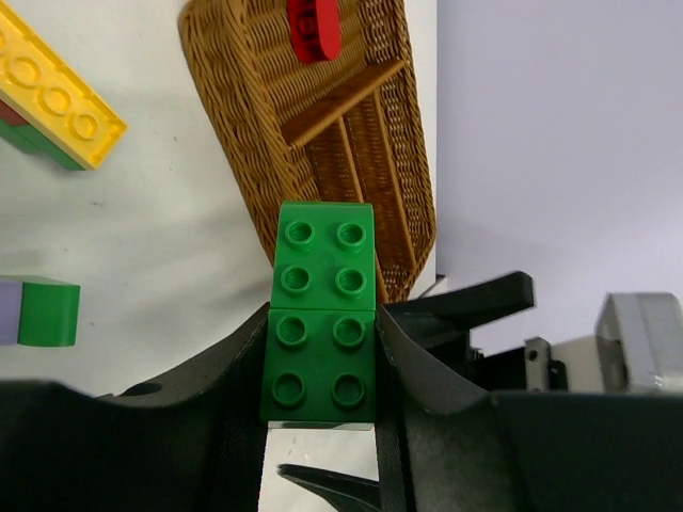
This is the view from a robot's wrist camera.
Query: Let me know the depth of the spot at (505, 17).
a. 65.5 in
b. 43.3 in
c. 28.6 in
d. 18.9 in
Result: c.
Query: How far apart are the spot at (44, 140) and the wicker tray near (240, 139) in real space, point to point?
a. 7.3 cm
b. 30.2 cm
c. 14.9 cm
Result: c.
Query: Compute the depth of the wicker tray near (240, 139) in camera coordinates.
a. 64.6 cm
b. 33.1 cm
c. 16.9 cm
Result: b.
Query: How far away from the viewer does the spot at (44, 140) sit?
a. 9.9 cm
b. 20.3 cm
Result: b.
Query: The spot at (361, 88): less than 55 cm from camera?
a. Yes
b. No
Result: a.
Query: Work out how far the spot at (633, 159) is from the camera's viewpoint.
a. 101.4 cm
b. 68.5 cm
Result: b.
